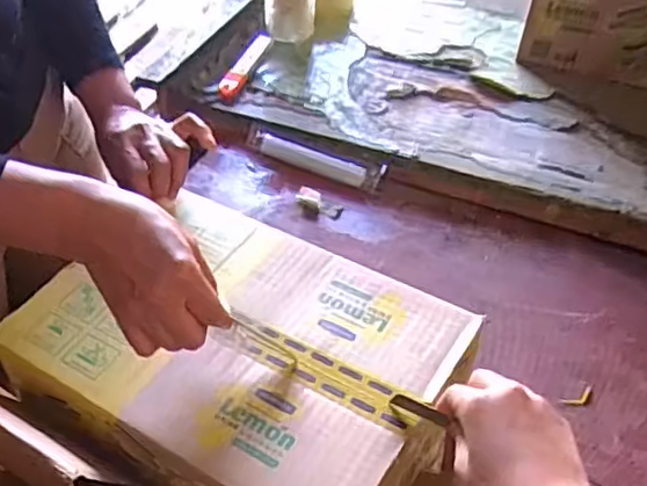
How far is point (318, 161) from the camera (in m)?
0.875
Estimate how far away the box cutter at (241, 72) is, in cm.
98.2
